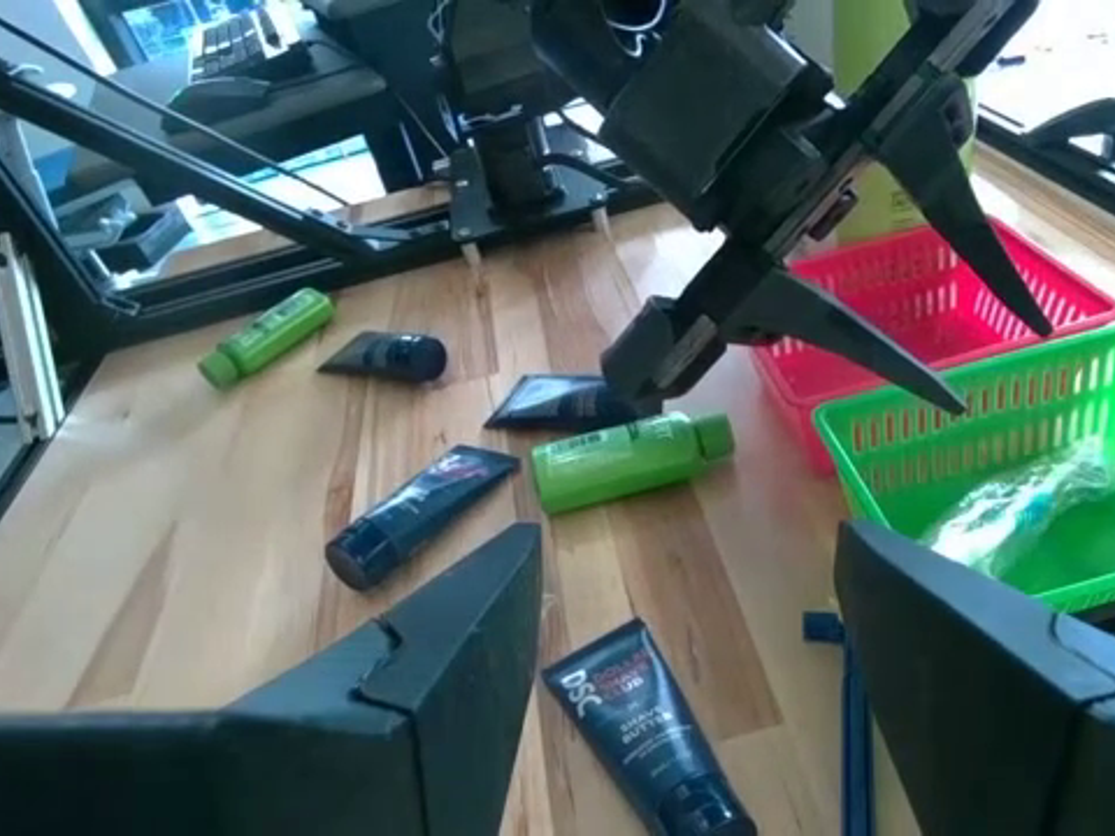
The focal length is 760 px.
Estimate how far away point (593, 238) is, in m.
0.588
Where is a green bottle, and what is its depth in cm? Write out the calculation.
Location: (602, 465)
Opposite edges: (538, 482), (729, 433)
Span in the image = sqrt((729 - 538)**2 + (482 - 433)**2) = 197 px
Physical span ~ 9.3 cm
Depth = focal length * physical span / span in the image = 760 * 9.3 / 197 = 35.9 cm
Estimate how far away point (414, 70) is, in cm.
86.5
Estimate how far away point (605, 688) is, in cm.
27.7
